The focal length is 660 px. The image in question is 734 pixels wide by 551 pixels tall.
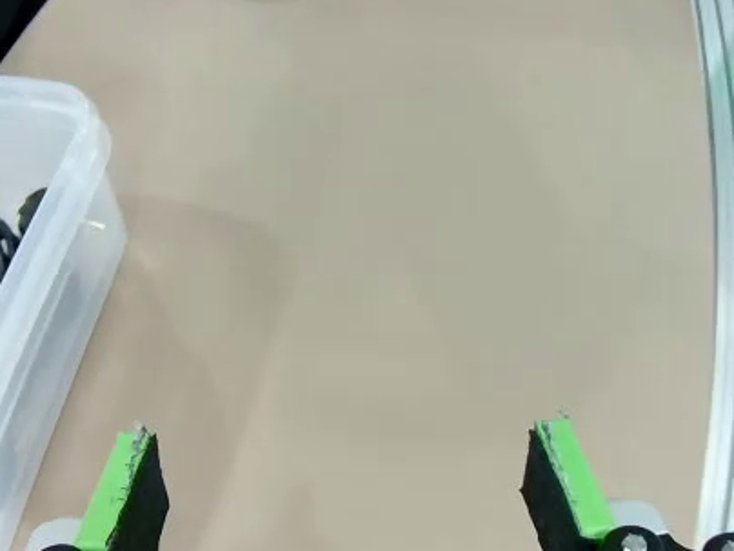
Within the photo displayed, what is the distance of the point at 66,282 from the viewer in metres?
0.332

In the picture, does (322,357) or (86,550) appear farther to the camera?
(322,357)

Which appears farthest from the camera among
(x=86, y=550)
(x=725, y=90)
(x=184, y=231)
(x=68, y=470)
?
(x=725, y=90)

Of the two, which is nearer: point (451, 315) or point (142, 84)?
point (451, 315)

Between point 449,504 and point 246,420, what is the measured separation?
0.397 feet

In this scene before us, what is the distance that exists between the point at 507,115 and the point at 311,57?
158mm

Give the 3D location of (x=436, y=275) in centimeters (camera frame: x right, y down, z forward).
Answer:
(4.2, 0.0, 39.9)

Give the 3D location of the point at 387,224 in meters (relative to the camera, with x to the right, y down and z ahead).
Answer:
(0.013, -0.032, 0.417)

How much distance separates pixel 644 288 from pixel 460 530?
0.187 m

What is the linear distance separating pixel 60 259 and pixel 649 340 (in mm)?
333

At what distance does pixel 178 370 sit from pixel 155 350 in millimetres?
21

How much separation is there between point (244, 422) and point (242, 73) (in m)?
0.270

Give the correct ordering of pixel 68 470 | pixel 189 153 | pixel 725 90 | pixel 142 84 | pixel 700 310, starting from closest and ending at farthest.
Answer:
pixel 68 470 → pixel 700 310 → pixel 189 153 → pixel 142 84 → pixel 725 90

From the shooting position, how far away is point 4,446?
29.6 centimetres

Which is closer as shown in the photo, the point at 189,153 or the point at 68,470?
the point at 68,470

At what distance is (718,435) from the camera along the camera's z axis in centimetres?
48.5

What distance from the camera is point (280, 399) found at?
365mm

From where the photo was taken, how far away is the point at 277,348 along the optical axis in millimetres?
380

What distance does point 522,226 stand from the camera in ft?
1.357

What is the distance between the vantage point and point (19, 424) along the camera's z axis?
0.309m

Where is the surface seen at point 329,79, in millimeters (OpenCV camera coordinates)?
(-27, -147, 478)

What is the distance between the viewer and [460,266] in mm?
401

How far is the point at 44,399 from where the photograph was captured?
1.092ft
